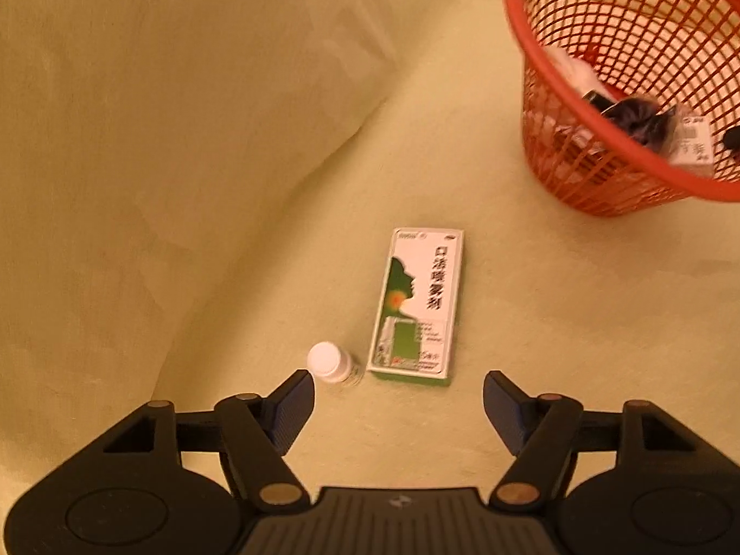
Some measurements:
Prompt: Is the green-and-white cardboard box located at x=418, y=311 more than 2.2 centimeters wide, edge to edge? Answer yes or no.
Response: yes

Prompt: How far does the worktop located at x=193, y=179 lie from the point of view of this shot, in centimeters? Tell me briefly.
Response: Close to 22.8 centimeters.

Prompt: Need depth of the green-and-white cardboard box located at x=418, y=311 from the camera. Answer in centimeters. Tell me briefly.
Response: About 26.2 centimeters from the camera.

